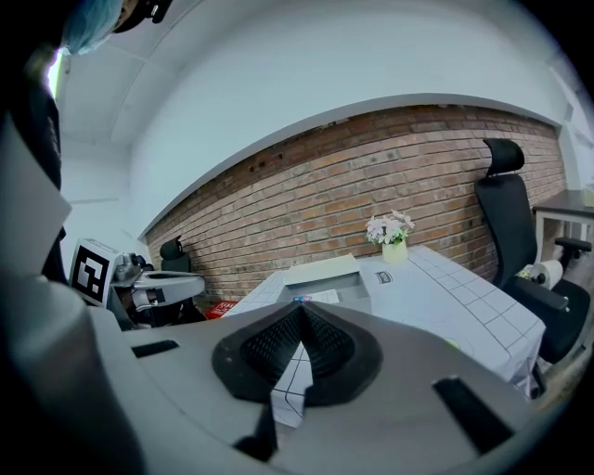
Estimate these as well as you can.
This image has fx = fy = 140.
Is the spot at (x=303, y=167) set back farther from the camera than the spot at (x=229, y=239)? (Y/N) -> N
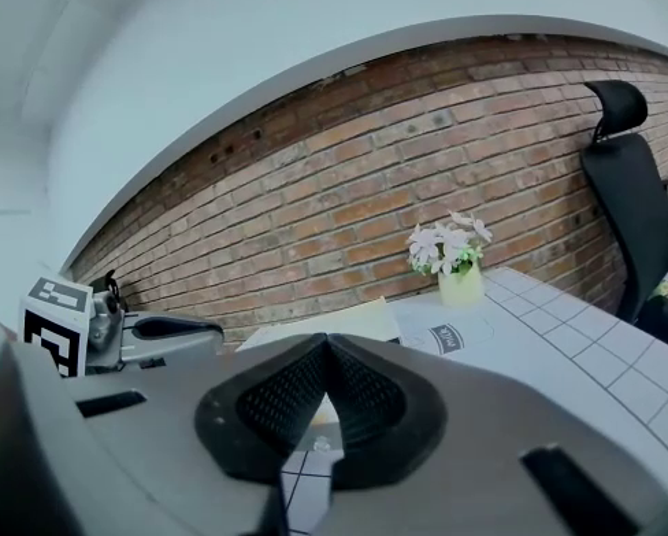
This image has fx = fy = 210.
Is the spot at (x=129, y=229) set back farther from the camera than the spot at (x=466, y=178)? (Y/N) -> Y
